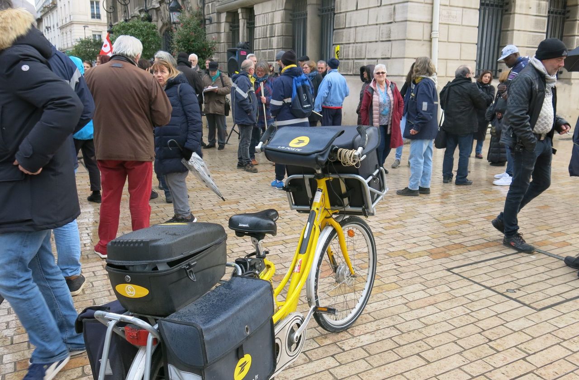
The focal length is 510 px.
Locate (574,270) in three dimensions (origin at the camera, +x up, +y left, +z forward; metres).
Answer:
(-0.76, -2.69, 4.79)

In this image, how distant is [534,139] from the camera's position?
4906mm

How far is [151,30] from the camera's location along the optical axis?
24609 mm

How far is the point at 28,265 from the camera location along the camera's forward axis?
2941mm

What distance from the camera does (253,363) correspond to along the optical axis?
7.23ft

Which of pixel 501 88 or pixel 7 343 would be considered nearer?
pixel 7 343

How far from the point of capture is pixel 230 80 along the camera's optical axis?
15227 mm

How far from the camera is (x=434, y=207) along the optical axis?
6938 mm

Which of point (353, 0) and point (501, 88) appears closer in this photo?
point (501, 88)

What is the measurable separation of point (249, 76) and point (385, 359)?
23.3ft

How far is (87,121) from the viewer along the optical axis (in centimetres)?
406

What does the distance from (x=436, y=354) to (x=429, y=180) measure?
15.2 ft

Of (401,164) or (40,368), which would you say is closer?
(40,368)

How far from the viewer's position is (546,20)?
14797mm

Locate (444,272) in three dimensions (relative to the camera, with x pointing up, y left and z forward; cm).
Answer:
(-77, -144, 469)

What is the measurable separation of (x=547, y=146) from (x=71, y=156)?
4491 mm

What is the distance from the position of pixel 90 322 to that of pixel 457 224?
195 inches

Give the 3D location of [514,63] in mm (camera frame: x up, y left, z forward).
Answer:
(2129, -3788, 8539)

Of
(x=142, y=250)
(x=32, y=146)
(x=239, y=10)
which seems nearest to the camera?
(x=142, y=250)

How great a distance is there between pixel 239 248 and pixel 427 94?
3.89 meters

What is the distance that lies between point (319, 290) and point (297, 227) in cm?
245

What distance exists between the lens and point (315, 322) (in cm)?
378

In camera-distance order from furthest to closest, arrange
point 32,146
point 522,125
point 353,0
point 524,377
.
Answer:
point 353,0, point 522,125, point 524,377, point 32,146
